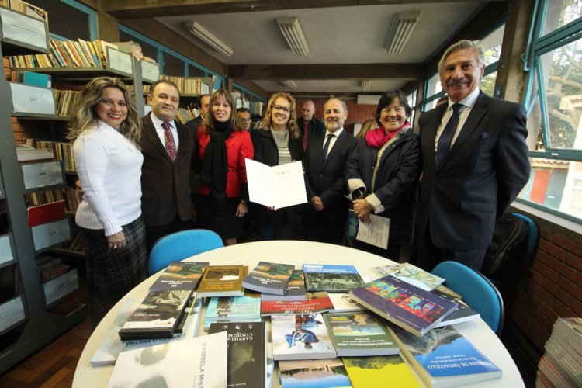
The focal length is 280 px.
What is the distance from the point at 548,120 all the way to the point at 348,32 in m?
3.70

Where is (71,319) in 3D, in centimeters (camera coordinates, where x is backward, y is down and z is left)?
(-223, 102, 178)

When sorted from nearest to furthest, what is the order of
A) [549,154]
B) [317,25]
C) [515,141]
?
[515,141] < [549,154] < [317,25]

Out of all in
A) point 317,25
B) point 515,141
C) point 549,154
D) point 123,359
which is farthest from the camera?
point 317,25

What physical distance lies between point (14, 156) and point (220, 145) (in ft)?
4.30

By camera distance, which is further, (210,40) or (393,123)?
(210,40)

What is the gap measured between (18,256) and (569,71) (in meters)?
4.26

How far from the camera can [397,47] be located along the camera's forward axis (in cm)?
537

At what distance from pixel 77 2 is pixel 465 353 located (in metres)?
5.08

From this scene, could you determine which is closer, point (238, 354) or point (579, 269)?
point (238, 354)

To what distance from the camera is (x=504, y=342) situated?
2.25m

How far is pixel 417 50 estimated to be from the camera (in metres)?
5.74

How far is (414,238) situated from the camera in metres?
2.02

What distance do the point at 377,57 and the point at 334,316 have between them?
6785 millimetres

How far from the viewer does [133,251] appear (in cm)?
180

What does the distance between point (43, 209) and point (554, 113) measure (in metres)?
4.11

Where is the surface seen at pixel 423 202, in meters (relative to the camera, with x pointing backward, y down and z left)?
(-1.84, 0.05, -0.88)

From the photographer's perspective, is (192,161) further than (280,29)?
No

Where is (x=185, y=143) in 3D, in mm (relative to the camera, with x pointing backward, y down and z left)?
(-2129, -387, 818)

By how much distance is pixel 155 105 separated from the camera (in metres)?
2.01

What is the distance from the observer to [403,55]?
6090 millimetres

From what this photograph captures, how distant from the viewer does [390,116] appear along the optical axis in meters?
2.08

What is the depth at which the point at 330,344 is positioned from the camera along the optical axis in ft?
2.82
